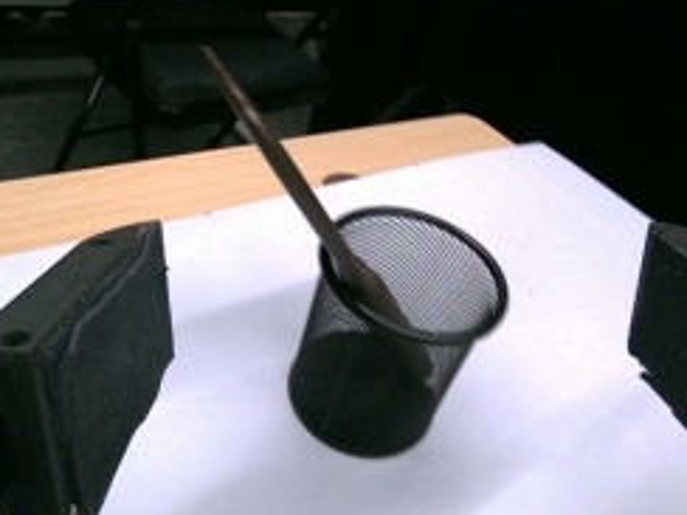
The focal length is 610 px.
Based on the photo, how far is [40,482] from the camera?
73mm

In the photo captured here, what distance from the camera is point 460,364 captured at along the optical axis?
288 millimetres

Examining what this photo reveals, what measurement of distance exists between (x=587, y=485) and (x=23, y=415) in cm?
33.3

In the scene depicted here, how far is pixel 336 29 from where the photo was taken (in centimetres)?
124.4

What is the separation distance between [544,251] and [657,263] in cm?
41.8

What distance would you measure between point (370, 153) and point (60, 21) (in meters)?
1.773

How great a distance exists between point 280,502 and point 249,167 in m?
0.307

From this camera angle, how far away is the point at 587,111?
130.9 cm

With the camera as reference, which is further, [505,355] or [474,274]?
[505,355]

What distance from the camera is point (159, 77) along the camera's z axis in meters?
1.012

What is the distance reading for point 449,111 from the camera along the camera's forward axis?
1.540 m

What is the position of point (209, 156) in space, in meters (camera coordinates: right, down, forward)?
(-0.113, -0.086, 0.522)

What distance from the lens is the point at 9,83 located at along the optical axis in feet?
5.560

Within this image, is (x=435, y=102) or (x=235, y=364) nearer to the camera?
(x=235, y=364)

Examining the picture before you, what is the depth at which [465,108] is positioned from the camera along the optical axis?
5.084ft

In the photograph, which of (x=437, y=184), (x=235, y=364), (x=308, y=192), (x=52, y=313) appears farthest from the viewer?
(x=437, y=184)

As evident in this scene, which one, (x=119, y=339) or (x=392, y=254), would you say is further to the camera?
(x=392, y=254)

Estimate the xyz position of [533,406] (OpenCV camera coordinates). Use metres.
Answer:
(0.116, 0.091, 0.368)

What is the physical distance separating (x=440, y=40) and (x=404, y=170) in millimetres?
1010

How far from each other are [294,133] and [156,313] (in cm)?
169.4

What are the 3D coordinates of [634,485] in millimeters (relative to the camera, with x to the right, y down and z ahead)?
(166, 130, 342)

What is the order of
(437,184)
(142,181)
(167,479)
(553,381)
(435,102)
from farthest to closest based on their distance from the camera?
(435,102) > (437,184) > (142,181) > (553,381) > (167,479)

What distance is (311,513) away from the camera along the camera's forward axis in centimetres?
28.7
